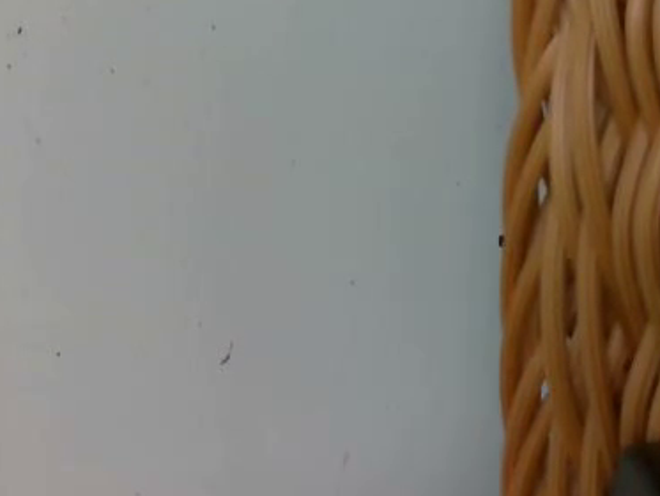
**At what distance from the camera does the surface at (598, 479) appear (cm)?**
about 13.5cm

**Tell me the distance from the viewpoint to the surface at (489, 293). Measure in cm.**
about 31.5cm

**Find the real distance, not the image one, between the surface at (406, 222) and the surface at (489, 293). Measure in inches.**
about 1.4in

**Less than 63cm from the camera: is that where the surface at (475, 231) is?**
yes

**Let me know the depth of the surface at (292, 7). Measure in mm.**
about 271mm

